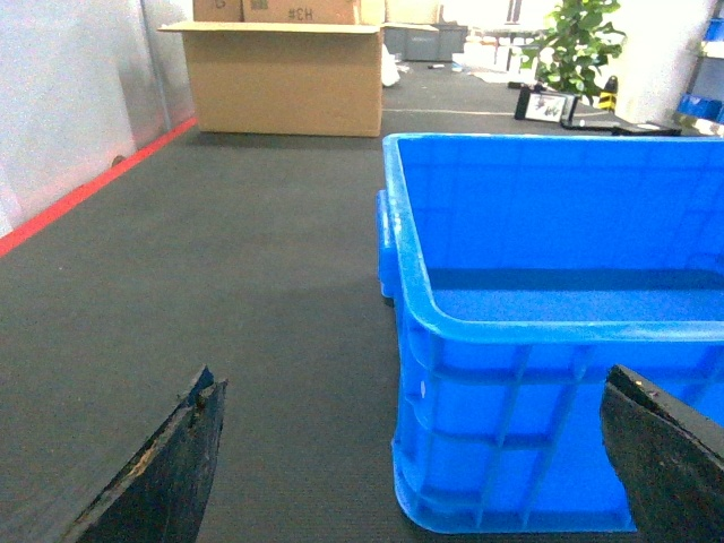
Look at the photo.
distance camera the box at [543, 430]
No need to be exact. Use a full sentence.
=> Seen from the camera, the box at [543, 430] lies at a depth of 235 millimetres.
